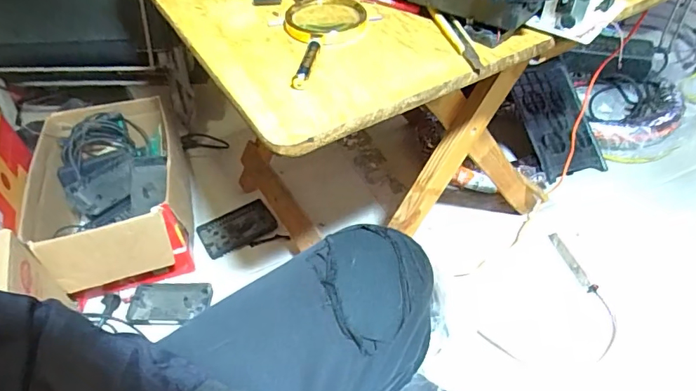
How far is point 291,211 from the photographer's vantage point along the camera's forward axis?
923mm

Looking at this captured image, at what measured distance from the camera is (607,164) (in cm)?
112.3

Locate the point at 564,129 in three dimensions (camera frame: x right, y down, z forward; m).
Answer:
(0.481, -0.146, 1.057)

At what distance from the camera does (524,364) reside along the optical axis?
0.81m

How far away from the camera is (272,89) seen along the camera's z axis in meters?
0.46

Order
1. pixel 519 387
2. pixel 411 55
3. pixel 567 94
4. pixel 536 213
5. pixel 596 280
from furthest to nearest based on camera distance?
pixel 567 94 → pixel 536 213 → pixel 596 280 → pixel 519 387 → pixel 411 55

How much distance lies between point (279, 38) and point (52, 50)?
0.82 metres

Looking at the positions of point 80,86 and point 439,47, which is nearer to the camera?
point 439,47

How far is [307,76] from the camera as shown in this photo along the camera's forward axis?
0.45 metres

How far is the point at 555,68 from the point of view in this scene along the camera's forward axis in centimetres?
114.4

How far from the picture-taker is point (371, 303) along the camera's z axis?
0.40 meters

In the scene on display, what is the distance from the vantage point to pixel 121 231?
82.2cm

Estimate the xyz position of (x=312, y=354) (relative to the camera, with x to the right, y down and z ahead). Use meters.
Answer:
(-0.027, 0.122, 0.364)

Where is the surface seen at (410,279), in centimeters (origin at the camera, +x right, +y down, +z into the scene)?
(5.5, 7.4, 41.9)

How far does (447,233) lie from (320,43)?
606mm

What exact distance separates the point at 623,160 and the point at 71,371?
1185 millimetres

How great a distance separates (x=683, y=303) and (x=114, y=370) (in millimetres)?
985

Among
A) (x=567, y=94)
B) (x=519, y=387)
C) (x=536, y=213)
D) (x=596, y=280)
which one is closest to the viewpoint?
(x=519, y=387)

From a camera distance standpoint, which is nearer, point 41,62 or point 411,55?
point 411,55

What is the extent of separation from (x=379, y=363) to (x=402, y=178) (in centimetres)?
76.3

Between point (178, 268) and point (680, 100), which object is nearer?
point (178, 268)

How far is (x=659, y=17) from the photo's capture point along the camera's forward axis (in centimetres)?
126.7

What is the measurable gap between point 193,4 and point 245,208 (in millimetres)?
551
